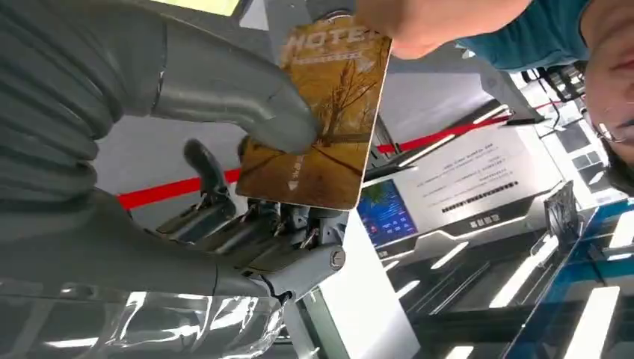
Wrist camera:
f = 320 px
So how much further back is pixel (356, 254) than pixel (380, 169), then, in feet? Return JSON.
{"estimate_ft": 7.3}
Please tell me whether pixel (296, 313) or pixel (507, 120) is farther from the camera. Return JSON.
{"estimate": "pixel (296, 313)"}
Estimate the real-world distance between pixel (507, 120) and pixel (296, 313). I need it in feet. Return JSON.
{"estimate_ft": 9.6}
